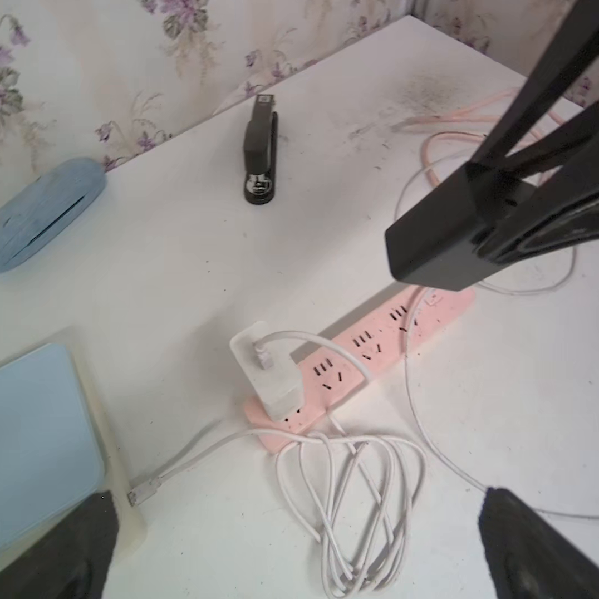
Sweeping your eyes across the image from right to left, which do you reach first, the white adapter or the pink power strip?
the pink power strip
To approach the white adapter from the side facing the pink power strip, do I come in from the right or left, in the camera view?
right
